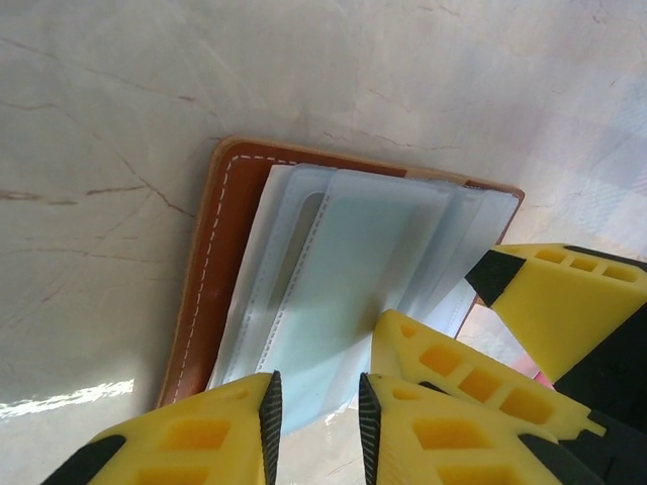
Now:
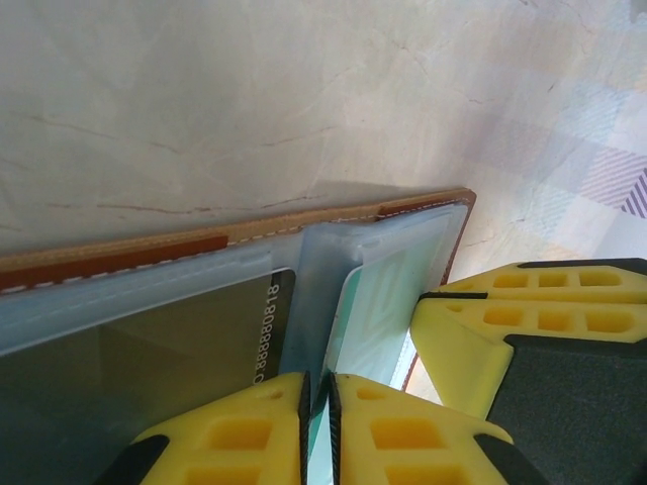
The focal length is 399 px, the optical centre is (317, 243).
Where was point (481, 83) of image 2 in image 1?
[557, 77]
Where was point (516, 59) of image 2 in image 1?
[585, 59]
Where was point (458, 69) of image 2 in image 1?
[543, 66]
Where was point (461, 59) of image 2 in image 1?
[546, 59]
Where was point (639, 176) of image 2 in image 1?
out of view
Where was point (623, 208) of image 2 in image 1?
out of view
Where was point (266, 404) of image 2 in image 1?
on the gripper
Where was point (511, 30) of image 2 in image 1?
[583, 39]
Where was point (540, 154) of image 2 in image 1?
[597, 139]
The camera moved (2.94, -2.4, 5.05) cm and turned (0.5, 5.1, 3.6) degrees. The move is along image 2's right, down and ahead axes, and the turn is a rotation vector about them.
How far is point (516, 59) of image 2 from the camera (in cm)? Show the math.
Match in image 1: (585, 59)
Lens distortion: small
Without the rotation = (585, 59) rotated by (-0.5, -5.1, -3.6) degrees = (524, 58)
Shift in x = 524 - 516 = 8 px, too small to triangulate
Depth ≈ 11.8 cm
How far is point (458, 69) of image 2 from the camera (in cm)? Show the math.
Match in image 1: (543, 66)
Lens distortion: small
Without the rotation = (543, 66) rotated by (-0.5, -5.1, -3.6) degrees = (487, 66)
Shift in x = 487 - 458 = 29 px
Pixels from centre = 487 - 317 = 170 px
Depth = (focal length · move right - pixels from centre · move ahead) / shift = (399 · 2.94 - 170 · 5.05) / 29 = (1173.06 - 858.5) / 29 = 314.56 / 29 = 10.8 cm
